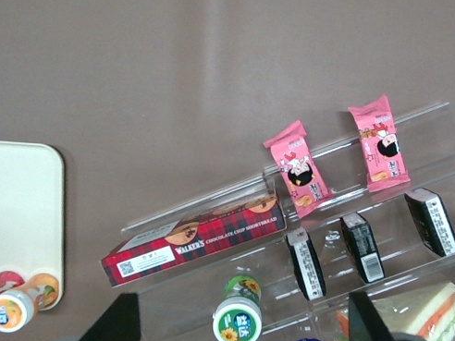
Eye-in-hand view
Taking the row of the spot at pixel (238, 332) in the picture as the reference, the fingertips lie above it.
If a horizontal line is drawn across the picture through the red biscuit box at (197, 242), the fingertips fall below it.
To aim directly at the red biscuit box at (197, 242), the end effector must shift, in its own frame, down.
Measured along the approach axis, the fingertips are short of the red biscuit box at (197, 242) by 28.8 cm.
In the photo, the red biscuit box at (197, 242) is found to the left of the gripper.
